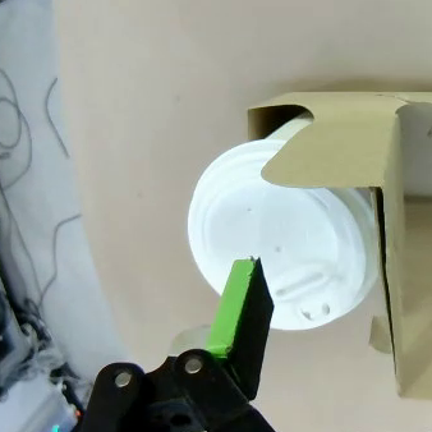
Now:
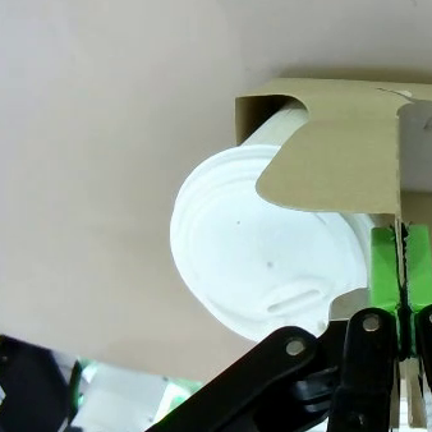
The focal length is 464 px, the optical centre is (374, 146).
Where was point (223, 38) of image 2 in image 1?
out of view
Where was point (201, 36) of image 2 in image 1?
out of view
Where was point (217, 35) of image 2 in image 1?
out of view
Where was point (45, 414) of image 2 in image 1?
out of view
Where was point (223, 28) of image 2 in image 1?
out of view
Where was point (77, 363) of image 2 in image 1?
out of view
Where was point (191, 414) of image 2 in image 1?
on the gripper
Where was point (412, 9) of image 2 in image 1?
out of view
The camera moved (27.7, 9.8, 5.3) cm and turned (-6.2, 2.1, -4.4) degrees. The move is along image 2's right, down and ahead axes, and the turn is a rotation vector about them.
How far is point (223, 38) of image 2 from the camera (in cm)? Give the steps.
In image 1: out of view, so can't triangulate
Depth by eye ≈ 32.0 cm
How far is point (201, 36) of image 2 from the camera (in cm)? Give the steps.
In image 1: out of view, so can't triangulate
Depth by eye ≈ 32.0 cm
